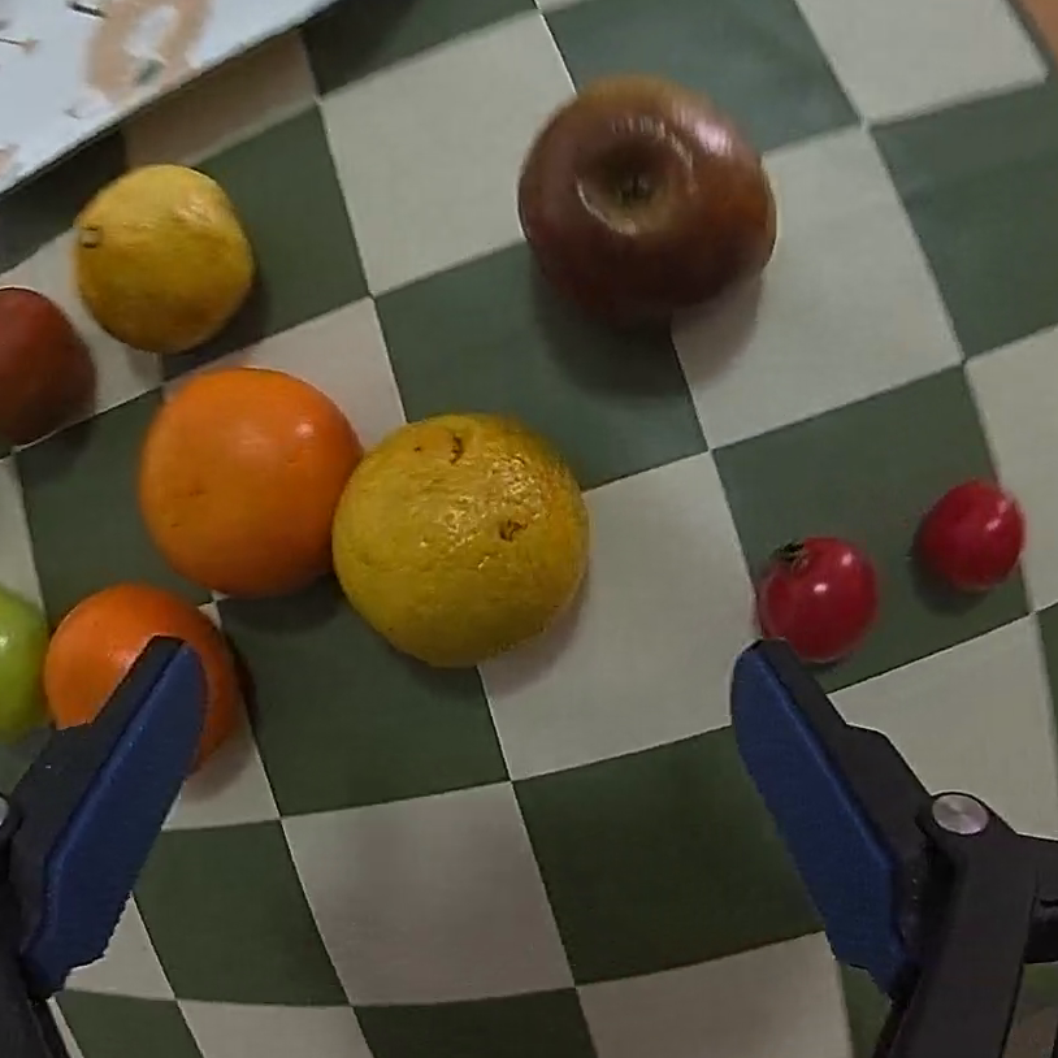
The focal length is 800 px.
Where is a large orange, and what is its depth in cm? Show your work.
Location: (251, 458)
Edge pixels: (212, 589), (274, 370)
Size in the image = √((274 − 212)² + (589 − 370)²) = 228 px
Actual size ≈ 6.2 cm
Distance = focal length × actual size / size in the image = 800 × 6.2 / 228 = 21.8 cm
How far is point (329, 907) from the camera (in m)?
0.23
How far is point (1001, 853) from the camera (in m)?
0.06
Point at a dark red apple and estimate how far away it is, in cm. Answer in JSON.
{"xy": [641, 194], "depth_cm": 17.3}
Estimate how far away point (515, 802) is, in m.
0.22
